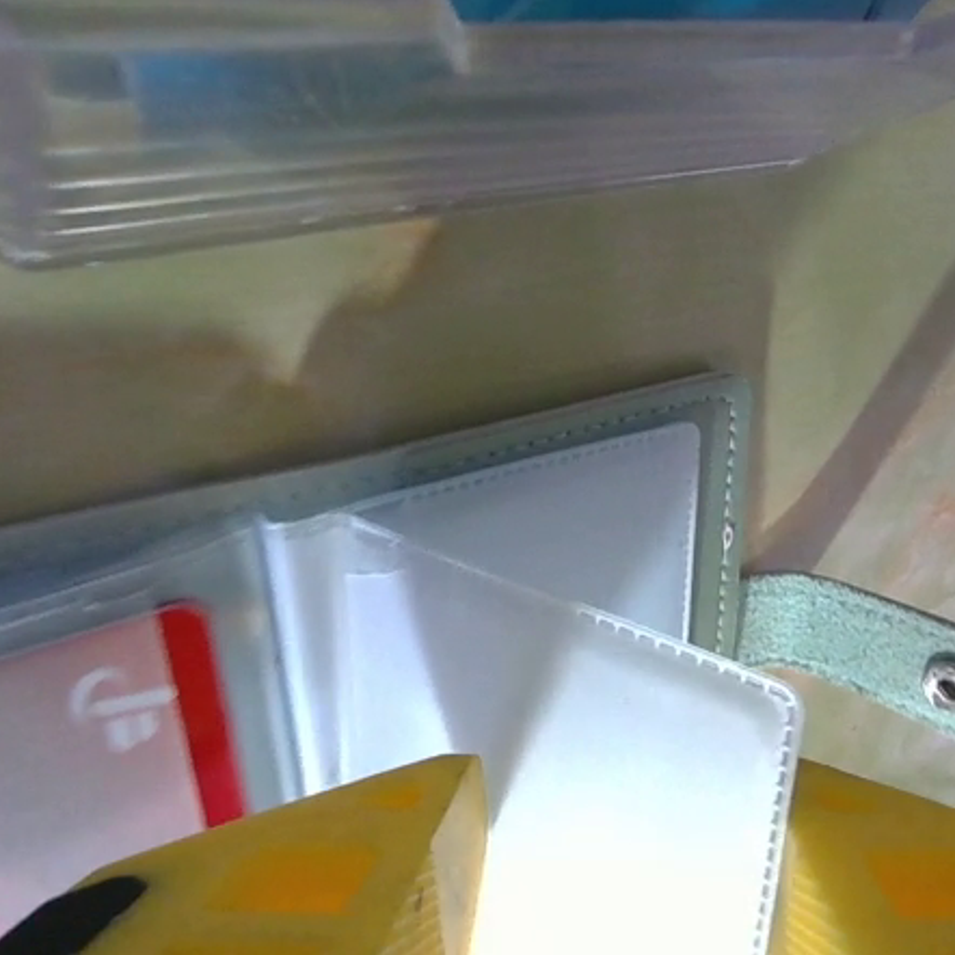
How far is the fingertip position from the red VIP credit card? Reply in plain English.
Answer: It's 2.2 inches.
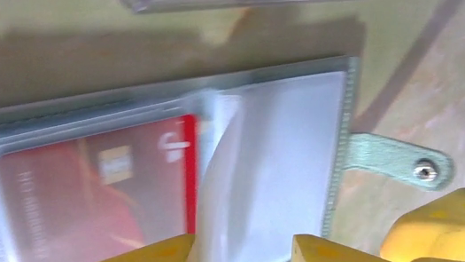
How far is the fingertip position from the red credit card? Reply in plain English.
Answer: It's 1.7 inches.
